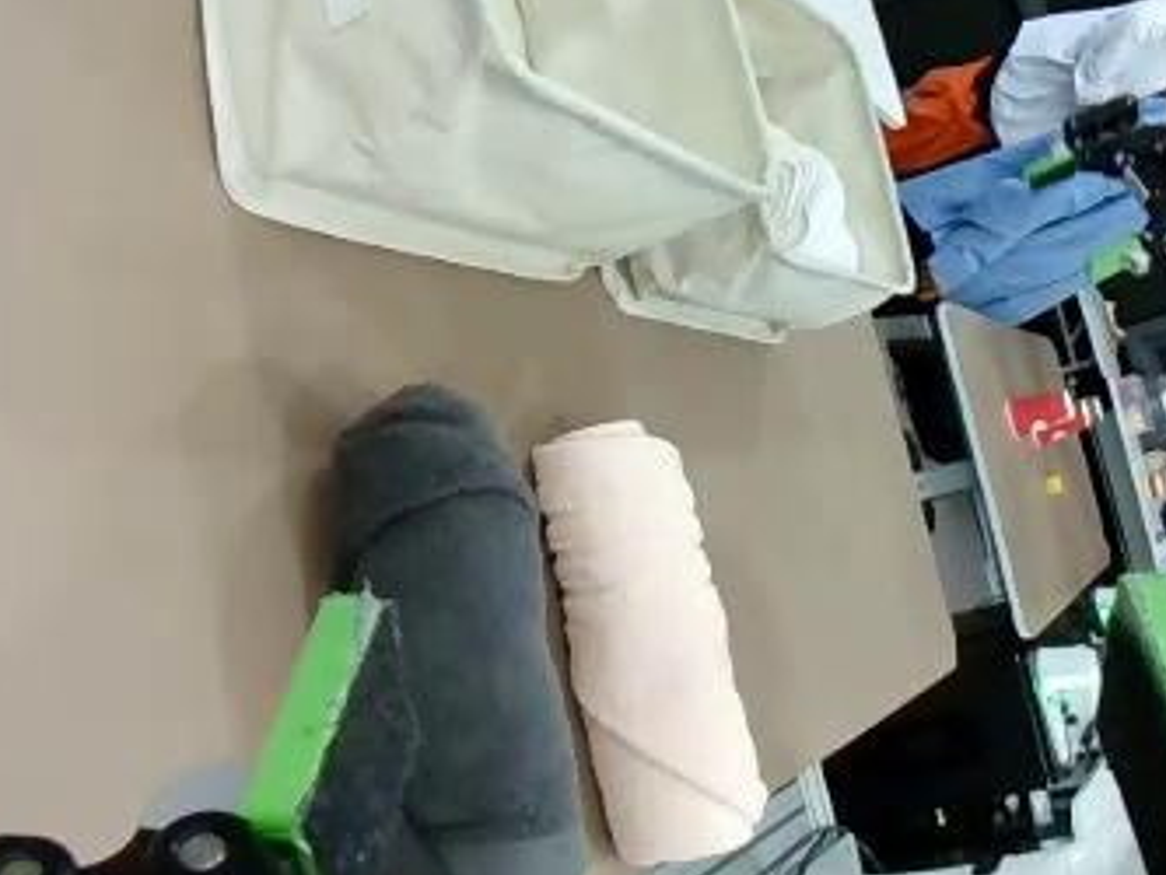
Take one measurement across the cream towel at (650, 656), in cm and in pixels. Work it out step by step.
Real size ≈ 21.2 cm
Opposite edges: (599, 425), (695, 859)
Size in pixels = √((695 − 599)² + (859 − 425)²) = 444 px
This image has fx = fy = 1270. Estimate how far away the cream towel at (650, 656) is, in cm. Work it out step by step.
Depth = focal length × real size / size in pixels = 1270 × 21.2 / 444 = 60.6 cm
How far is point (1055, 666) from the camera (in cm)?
203.3
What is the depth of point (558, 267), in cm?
69.4
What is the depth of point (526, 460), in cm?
62.5
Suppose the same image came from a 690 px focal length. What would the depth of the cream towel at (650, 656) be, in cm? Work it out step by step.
Depth = focal length × real size / size in pixels = 690 × 21.2 / 444 = 32.9 cm
